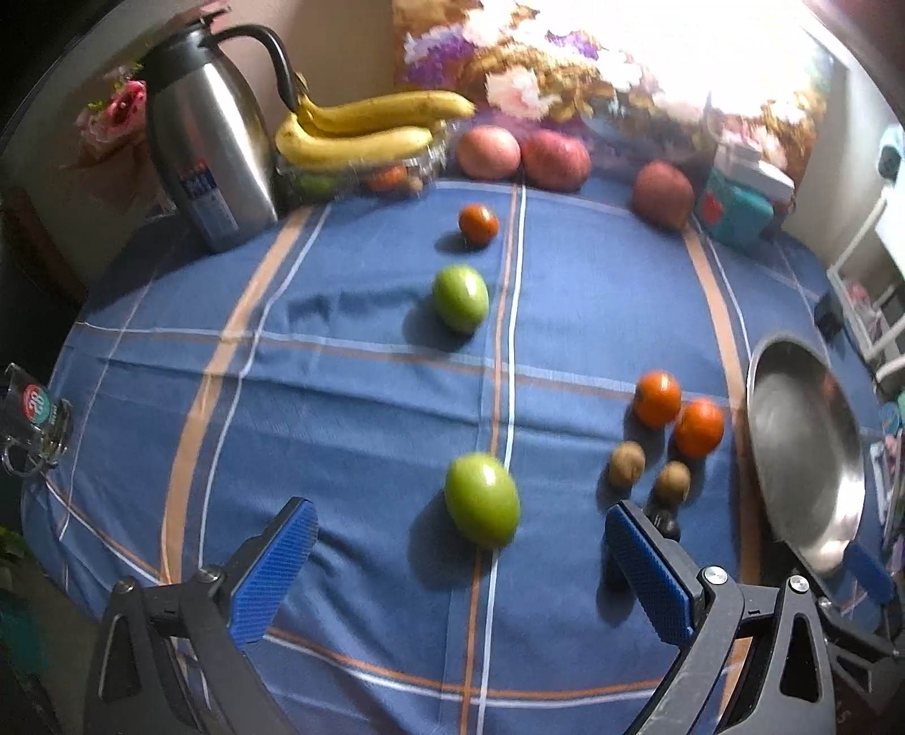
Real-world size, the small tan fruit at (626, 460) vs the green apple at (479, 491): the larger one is the green apple.
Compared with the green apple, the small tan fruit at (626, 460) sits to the right in the photo.
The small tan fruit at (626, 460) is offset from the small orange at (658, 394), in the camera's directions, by 3 centimetres left, 4 centimetres down and 1 centimetre back.
